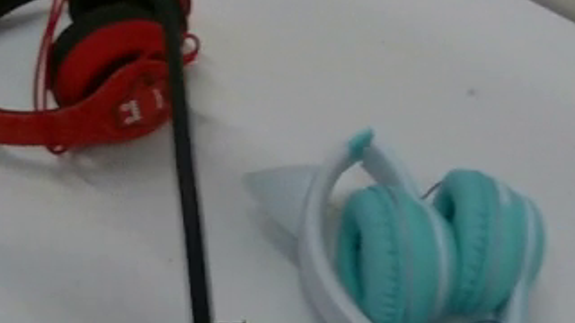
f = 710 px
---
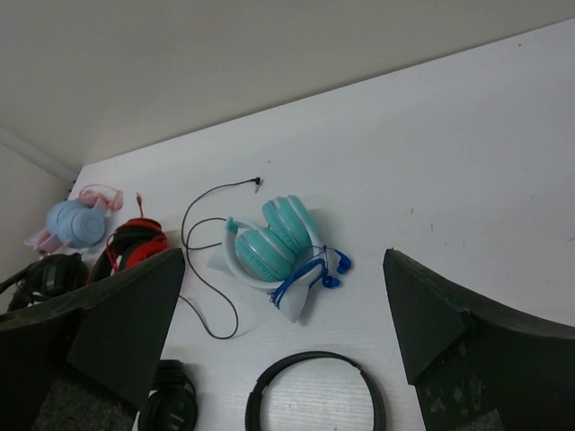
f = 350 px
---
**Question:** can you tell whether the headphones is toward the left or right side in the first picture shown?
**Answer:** Left.

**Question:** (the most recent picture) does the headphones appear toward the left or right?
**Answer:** Left.

